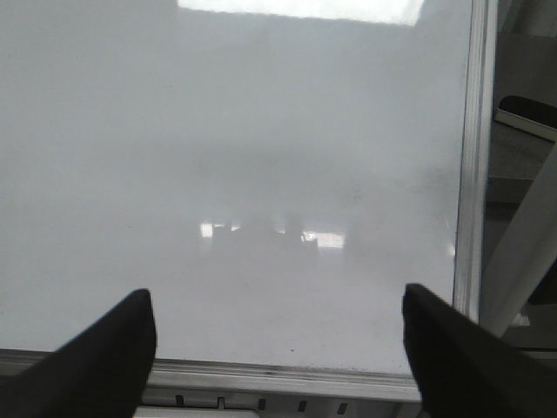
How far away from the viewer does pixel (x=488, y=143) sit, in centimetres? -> 31.7 centimetres.
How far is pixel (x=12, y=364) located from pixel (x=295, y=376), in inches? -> 7.8 inches.
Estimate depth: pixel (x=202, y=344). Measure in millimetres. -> 308 millimetres.
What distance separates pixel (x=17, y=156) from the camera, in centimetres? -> 30.1 centimetres.
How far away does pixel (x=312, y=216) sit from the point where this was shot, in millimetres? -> 314 millimetres.
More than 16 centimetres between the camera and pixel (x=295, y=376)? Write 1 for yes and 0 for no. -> 1
